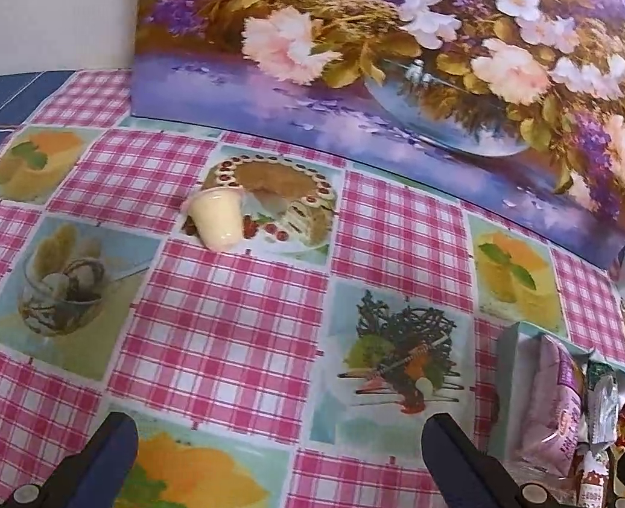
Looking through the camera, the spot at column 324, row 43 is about 28.9 cm away.
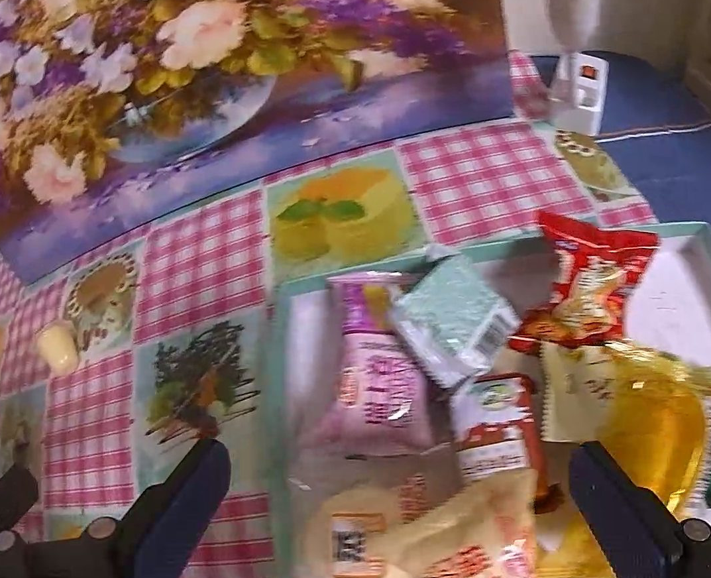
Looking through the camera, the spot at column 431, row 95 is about 31.4 cm away.
